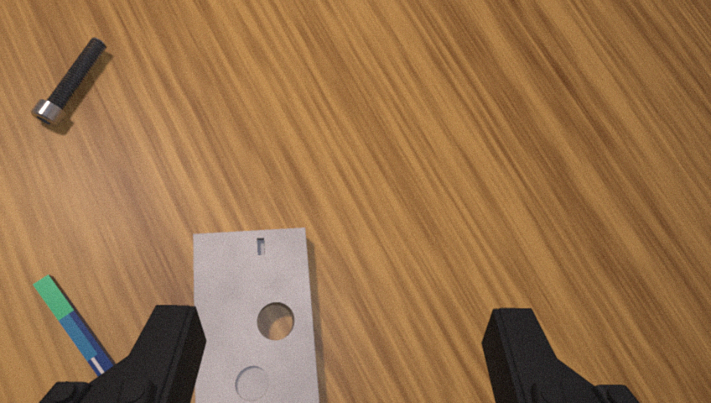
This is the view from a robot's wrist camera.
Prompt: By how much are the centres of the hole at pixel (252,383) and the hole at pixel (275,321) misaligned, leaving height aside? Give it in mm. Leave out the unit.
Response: 41

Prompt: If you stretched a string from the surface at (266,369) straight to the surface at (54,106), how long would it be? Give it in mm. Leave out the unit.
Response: 233

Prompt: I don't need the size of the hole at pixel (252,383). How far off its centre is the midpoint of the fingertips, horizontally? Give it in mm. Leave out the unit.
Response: 35

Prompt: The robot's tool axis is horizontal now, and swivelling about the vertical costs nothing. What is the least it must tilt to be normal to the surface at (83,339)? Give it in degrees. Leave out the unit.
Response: 90

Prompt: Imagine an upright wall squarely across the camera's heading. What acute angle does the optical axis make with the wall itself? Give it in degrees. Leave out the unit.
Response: 21

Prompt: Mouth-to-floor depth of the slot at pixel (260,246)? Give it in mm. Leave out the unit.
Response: 7

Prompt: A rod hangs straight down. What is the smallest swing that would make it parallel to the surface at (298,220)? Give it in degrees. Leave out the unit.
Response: 90

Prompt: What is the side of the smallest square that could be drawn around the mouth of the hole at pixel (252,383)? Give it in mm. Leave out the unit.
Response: 21

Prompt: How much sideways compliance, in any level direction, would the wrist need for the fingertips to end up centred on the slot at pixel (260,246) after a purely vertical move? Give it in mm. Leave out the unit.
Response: 66

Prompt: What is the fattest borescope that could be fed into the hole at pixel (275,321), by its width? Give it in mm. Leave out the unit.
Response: 25

